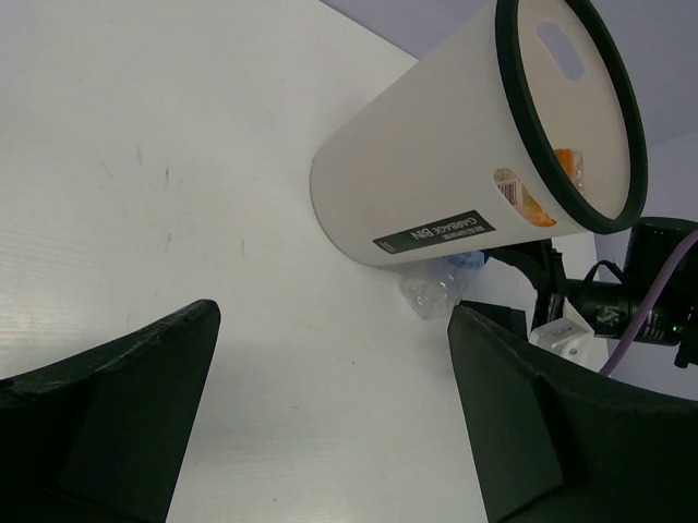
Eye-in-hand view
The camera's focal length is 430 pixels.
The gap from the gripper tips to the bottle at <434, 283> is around forty centimetres.
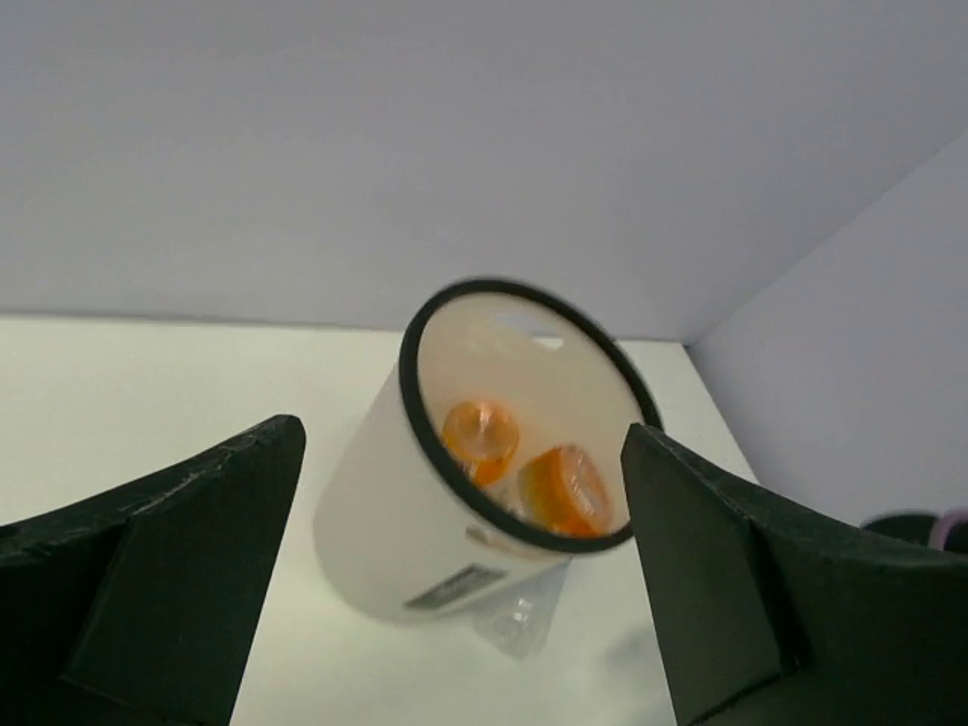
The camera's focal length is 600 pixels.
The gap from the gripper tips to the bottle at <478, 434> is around thirty-three centimetres.
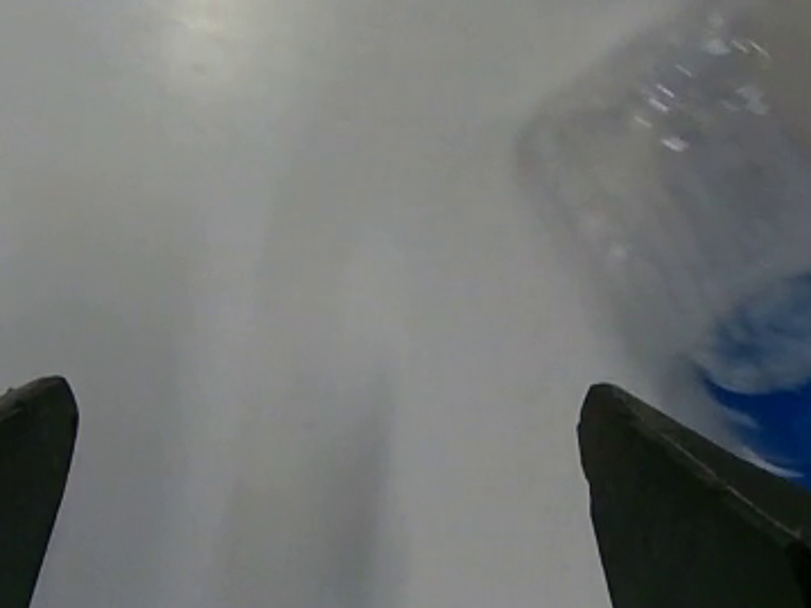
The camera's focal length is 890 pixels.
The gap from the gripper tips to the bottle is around seventeen centimetres.
